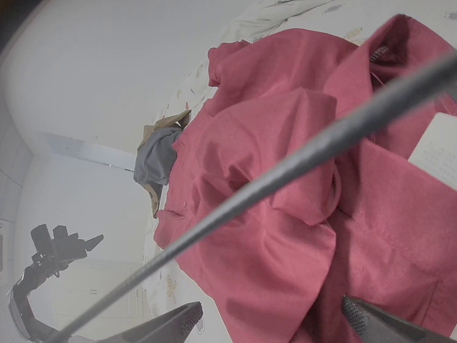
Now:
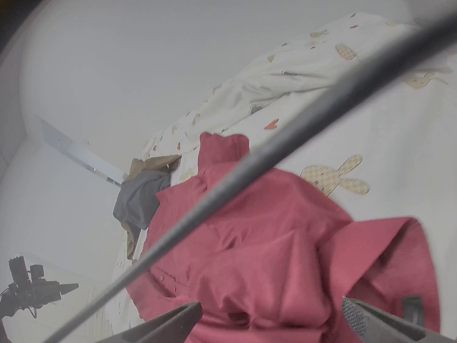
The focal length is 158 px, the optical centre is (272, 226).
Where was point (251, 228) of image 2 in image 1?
[267, 85]
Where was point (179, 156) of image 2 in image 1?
[188, 111]
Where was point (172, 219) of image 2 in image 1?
[190, 151]
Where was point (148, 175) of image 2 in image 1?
[161, 131]
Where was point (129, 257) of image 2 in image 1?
[155, 216]
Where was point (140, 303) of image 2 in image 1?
[166, 239]
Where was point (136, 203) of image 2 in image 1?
[154, 159]
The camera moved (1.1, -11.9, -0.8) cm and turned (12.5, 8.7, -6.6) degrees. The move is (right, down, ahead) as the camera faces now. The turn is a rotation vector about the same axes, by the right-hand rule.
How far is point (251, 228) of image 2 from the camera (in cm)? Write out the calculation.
Match in image 1: (267, 85)
Lens distortion: too large to triangulate
Depth ≈ 16.8 cm
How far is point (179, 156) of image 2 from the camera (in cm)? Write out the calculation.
Match in image 1: (188, 111)
Lens distortion: too large to triangulate
Depth ≈ 59.3 cm
